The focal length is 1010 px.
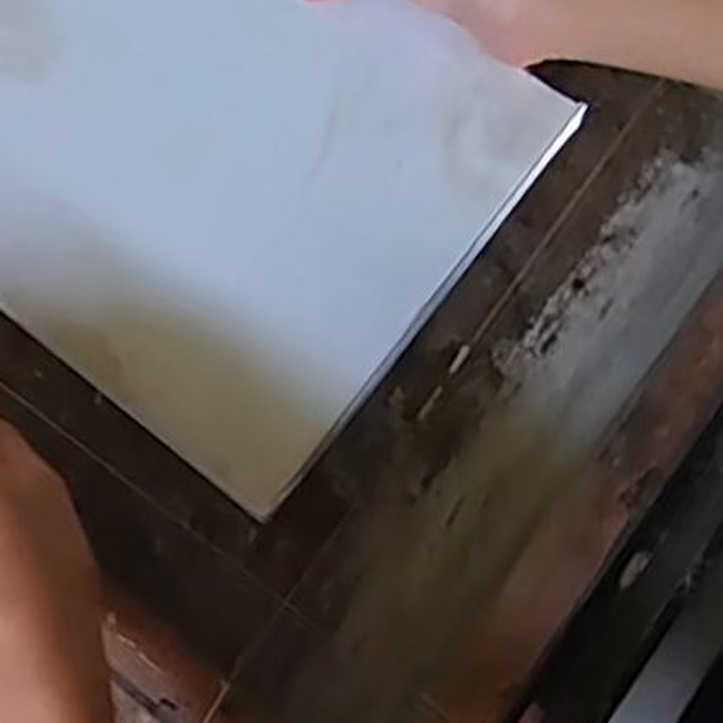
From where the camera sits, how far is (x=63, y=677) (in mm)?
305

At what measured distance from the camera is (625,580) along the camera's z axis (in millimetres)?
404

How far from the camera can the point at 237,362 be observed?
415mm

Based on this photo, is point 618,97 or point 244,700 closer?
point 244,700

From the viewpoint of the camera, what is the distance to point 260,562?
42.8 centimetres

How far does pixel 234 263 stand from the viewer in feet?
1.386

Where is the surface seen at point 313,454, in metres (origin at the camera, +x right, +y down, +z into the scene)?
(-0.020, 0.037, 0.407)

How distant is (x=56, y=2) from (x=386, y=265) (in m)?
0.190

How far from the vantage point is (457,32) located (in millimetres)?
444

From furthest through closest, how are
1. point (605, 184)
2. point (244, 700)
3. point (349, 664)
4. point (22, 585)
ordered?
point (605, 184) > point (349, 664) > point (244, 700) > point (22, 585)

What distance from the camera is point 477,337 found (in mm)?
465

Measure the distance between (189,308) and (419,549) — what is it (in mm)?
142

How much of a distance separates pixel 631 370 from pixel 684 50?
0.139m

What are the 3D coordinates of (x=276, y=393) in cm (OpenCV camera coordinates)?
(-3.5, 1.3, 41.3)

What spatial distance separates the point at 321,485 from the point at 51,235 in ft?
0.518

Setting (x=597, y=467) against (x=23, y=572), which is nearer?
(x=23, y=572)

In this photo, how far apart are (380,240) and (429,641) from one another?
0.169 metres

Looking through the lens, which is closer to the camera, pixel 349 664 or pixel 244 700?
pixel 244 700

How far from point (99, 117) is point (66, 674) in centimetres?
24.1

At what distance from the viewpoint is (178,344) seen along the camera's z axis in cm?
41.5

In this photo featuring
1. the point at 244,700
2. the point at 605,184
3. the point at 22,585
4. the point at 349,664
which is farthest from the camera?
the point at 605,184

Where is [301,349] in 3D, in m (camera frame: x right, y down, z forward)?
(-0.025, -0.005, 0.417)

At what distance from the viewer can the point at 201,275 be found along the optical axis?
421mm
